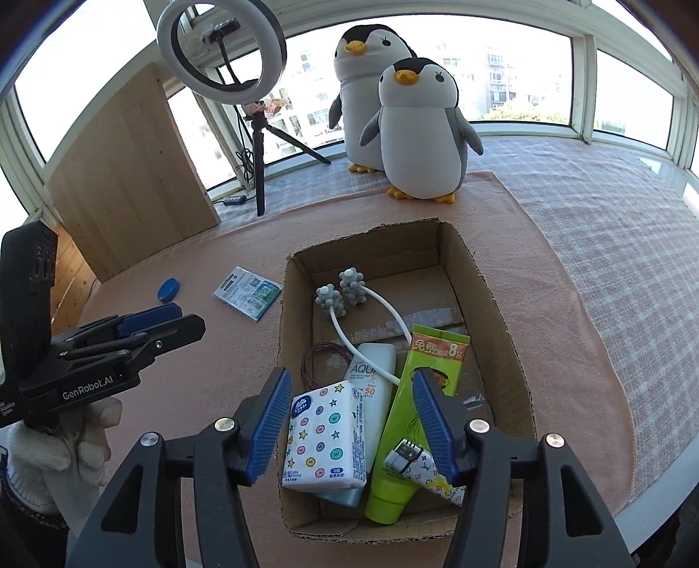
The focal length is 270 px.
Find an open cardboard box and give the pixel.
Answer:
(497, 306)

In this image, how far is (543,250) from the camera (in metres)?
0.271

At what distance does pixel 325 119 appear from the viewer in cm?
48.8

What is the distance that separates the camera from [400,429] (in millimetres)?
177

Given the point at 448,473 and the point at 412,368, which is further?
the point at 412,368

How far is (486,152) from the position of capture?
0.438m

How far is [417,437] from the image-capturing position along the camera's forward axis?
0.170 metres

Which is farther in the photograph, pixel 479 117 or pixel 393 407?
pixel 479 117

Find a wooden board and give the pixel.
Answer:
[130, 166]

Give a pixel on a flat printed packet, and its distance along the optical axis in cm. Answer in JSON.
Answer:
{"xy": [247, 292], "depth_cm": 34.5}

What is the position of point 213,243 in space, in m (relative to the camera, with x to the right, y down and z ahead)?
(-0.264, -0.115, 0.464)

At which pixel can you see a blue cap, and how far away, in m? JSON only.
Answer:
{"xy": [168, 290], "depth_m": 0.402}

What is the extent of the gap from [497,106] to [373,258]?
583 millimetres

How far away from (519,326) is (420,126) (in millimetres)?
260

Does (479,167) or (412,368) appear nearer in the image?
(412,368)

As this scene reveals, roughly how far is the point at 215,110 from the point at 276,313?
17.94 inches

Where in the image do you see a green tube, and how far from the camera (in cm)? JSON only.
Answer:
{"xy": [398, 422], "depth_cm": 18.0}

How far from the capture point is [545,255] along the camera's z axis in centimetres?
26.5

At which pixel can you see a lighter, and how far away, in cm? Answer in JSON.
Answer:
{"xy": [419, 463], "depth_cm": 15.1}

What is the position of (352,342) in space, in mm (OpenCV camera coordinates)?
(1, 38, 264)

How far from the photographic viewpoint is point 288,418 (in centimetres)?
18.6

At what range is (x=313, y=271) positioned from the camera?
29.6 centimetres

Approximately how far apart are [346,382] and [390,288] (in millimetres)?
137
